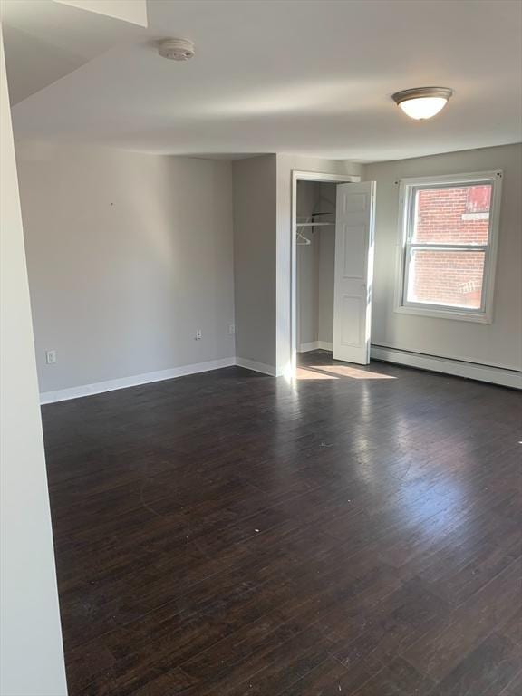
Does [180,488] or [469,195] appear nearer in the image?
[180,488]

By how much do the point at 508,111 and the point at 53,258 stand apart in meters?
3.90

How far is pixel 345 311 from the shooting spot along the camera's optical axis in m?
6.39

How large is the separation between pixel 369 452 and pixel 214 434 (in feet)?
4.03

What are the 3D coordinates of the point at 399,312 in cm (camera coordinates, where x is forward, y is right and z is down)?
(620, 166, -43)

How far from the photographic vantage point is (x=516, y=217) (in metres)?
5.00

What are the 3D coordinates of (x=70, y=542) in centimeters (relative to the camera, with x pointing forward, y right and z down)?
(272, -100, 102)

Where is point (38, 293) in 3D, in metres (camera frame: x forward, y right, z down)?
(4.74, -2.04, -0.50)

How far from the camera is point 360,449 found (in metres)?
3.84

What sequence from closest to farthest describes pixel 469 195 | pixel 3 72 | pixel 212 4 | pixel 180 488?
pixel 3 72, pixel 212 4, pixel 180 488, pixel 469 195

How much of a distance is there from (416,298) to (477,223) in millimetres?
1091

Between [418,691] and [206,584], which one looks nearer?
[418,691]

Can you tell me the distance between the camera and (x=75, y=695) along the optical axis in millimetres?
1806

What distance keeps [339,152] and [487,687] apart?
476 cm

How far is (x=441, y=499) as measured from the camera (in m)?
3.11

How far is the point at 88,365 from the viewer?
5148mm

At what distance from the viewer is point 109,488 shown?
3.31 metres

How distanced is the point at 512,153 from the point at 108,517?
476cm

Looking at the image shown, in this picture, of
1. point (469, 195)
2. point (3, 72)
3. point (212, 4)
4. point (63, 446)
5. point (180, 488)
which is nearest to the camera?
point (3, 72)

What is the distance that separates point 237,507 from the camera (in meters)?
3.05

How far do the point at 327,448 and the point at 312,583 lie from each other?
5.07 ft

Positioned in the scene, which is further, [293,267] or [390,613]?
[293,267]

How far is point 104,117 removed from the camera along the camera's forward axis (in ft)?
11.6
